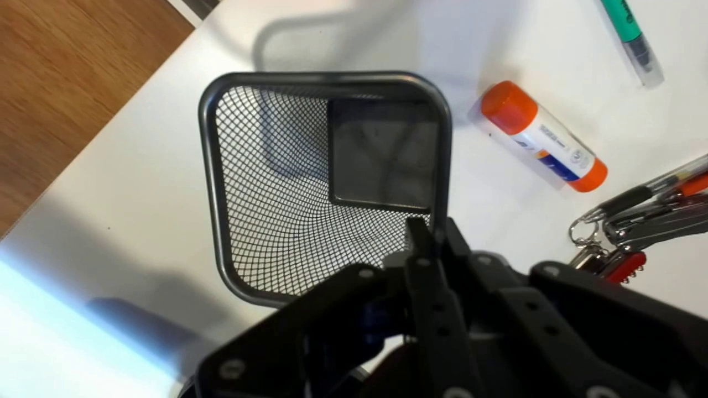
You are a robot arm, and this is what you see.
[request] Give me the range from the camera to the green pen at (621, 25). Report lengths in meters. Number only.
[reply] 0.260
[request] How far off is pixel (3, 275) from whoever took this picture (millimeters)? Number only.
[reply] 300
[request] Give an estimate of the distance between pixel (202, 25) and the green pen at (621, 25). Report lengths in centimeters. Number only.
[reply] 26.3
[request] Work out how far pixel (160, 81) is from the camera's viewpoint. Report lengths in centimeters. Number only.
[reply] 25.3
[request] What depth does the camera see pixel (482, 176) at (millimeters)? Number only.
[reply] 303
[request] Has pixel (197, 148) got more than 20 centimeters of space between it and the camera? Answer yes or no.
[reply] Yes
